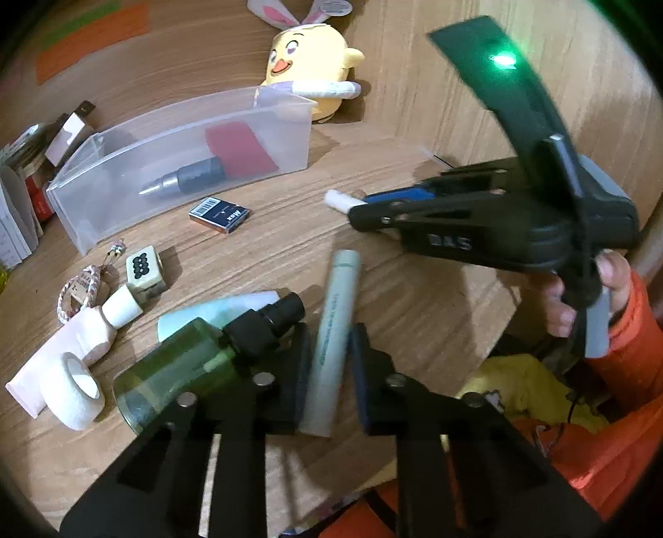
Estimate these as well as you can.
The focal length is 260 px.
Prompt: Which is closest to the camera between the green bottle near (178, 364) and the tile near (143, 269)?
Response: I'd say the green bottle.

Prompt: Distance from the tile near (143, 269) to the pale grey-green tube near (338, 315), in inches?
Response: About 5.0 inches, straight-line.

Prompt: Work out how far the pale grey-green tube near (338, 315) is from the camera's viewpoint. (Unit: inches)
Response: Around 4.9 inches.

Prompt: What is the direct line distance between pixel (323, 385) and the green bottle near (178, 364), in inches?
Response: Just about 2.3 inches.

